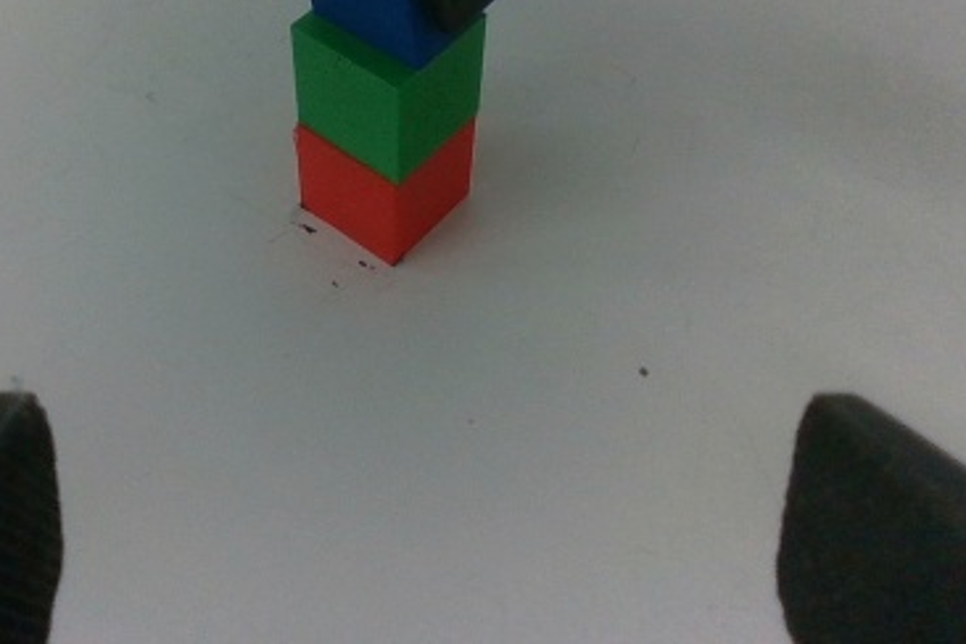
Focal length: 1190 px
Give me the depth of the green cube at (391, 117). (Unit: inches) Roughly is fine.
approx. 16 inches
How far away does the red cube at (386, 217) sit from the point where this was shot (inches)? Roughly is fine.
approx. 18 inches
